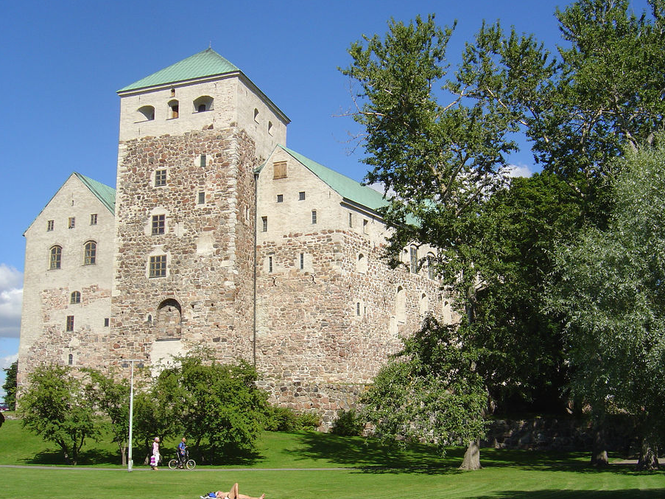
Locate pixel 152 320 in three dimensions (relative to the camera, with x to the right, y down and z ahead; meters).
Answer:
(-10.19, 4.01, 39.92)

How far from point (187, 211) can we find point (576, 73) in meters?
22.4

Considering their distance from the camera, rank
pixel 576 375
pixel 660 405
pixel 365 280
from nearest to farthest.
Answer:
pixel 660 405
pixel 576 375
pixel 365 280

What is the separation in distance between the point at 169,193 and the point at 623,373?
3008cm

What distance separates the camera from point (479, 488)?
20.8 m

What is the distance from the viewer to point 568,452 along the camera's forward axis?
40940 millimetres

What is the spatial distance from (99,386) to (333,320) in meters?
13.1

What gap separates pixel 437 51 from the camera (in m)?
29.6

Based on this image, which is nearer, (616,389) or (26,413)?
(616,389)

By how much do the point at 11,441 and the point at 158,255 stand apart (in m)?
12.4

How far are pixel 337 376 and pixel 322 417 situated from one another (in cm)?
240

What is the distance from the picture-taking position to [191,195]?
4064 cm

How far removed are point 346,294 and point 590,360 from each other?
22493 mm

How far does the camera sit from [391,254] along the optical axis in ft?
101

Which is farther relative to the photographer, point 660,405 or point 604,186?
point 604,186

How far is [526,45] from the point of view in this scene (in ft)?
96.7

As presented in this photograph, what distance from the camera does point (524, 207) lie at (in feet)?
115

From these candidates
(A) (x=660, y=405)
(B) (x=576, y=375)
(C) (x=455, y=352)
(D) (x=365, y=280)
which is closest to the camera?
(A) (x=660, y=405)

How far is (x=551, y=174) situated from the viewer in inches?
1381

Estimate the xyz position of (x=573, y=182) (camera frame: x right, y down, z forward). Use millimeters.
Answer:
(10104, -2812, 29389)

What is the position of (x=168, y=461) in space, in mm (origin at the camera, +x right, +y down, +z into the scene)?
(-7339, 9446, 31402)

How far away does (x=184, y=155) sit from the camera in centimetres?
4119

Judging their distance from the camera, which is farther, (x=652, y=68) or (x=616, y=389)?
(x=652, y=68)
